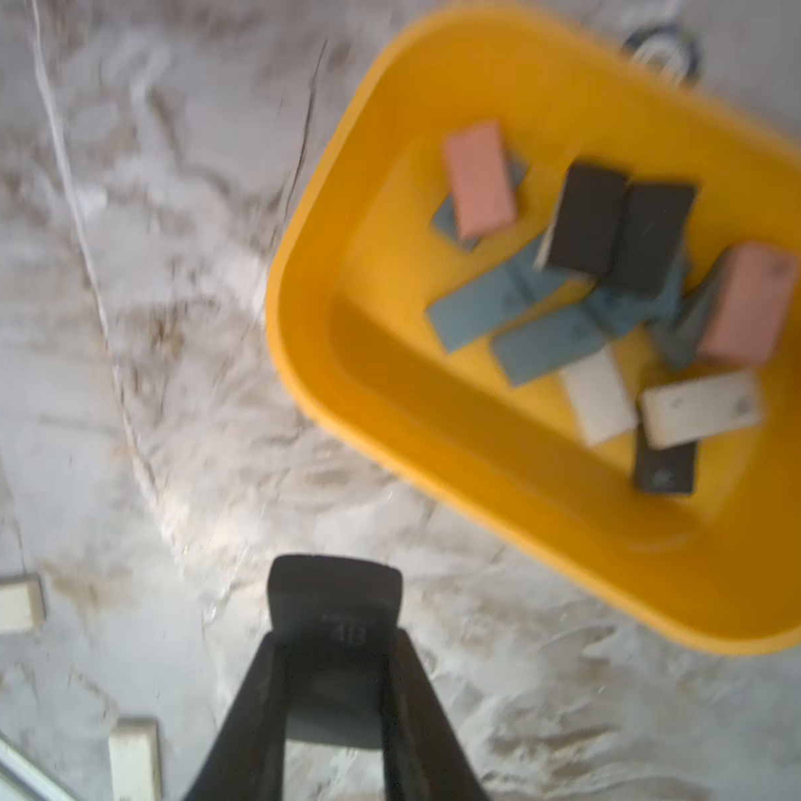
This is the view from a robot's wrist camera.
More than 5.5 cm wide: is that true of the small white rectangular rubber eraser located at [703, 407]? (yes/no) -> no
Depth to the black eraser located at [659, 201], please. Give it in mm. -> Close to 190 mm.
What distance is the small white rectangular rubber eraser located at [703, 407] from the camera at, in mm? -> Somewhere near 202 mm.
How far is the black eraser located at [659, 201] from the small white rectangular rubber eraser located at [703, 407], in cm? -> Estimated: 8.7 cm.
